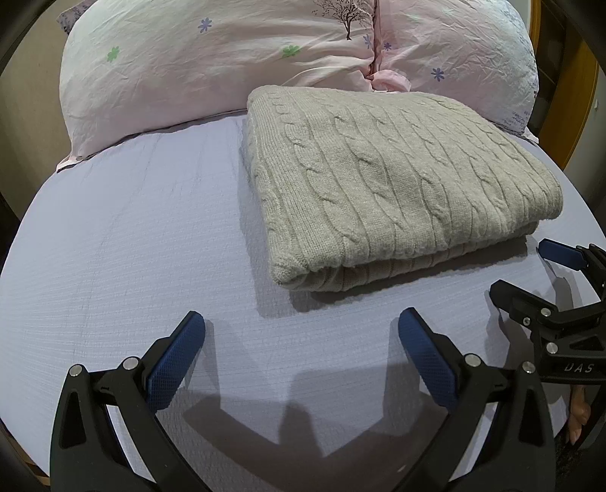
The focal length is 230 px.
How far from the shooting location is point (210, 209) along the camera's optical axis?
0.525 feet

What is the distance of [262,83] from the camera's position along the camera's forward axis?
9.22 inches

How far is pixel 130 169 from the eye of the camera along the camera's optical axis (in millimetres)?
192

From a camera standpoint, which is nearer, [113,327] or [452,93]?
[113,327]

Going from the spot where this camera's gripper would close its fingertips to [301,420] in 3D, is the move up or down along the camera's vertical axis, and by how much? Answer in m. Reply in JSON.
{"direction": "down", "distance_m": 0.047}

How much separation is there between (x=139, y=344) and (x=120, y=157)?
24.1cm

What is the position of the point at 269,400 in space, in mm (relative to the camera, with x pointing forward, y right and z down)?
(94, -16, 73)

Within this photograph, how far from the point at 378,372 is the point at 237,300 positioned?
0.279ft

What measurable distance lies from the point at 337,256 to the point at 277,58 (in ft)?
0.868

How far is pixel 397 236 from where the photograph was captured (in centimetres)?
10.4

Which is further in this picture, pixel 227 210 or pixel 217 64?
pixel 217 64

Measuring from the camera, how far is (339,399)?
94 mm

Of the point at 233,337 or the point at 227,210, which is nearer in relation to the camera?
the point at 233,337

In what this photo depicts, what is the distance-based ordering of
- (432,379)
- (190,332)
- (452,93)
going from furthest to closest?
(452,93) → (190,332) → (432,379)

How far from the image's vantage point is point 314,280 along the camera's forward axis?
10.5 centimetres

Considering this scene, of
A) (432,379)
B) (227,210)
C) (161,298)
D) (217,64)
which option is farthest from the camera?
(217,64)

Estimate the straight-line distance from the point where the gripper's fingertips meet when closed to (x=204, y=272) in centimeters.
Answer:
6.2

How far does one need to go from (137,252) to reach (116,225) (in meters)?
0.047

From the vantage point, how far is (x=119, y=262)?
131 millimetres

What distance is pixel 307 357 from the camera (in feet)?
0.351

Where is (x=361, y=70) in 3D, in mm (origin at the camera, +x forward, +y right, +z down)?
(251, 84, -249)

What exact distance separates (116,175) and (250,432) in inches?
10.54

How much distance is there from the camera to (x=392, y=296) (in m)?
0.127

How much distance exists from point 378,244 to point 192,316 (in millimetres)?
92

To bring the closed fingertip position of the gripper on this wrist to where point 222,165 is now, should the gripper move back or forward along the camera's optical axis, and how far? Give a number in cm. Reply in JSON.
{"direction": "forward", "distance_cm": 6.0}

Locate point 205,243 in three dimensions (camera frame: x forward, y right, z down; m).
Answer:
(0.143, -0.063, -0.002)

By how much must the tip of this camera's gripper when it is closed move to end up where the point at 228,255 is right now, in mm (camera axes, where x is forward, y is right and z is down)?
(9, -45, -30)
